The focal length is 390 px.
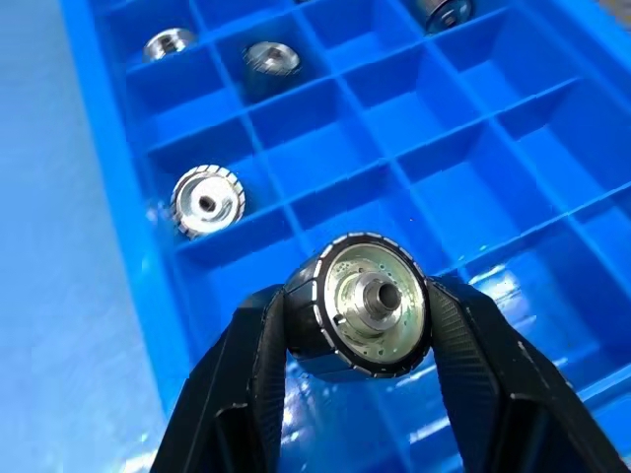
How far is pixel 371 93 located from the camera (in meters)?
0.215

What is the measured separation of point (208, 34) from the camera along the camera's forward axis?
24.8 cm

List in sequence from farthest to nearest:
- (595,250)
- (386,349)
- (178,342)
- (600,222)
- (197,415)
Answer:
(600,222) > (595,250) > (178,342) > (386,349) > (197,415)

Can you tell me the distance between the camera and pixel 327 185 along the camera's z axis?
0.174m

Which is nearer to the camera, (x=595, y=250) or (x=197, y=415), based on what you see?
(x=197, y=415)

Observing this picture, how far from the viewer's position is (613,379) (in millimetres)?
140

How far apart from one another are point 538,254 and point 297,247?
117 mm

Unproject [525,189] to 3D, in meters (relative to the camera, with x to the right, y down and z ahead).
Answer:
(0.096, -0.023, 0.177)

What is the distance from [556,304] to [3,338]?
275 mm

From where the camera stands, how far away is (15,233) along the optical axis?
21.9cm

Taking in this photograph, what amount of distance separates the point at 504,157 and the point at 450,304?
12.3cm

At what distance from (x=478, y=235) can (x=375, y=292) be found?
121 millimetres

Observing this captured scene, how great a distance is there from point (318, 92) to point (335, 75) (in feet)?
0.038

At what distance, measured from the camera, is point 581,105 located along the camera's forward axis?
186 mm

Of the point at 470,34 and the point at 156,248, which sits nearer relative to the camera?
the point at 156,248

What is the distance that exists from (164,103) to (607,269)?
237 millimetres

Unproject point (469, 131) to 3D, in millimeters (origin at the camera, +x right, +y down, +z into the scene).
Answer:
(73, -51, 184)

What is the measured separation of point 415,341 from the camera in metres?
0.098

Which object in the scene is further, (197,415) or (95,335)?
(95,335)

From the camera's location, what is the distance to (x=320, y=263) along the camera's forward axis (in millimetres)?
98

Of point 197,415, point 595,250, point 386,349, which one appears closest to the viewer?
point 197,415

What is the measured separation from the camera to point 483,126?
0.184 m

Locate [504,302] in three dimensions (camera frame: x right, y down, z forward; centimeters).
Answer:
(8.8, 3.0, 18.1)
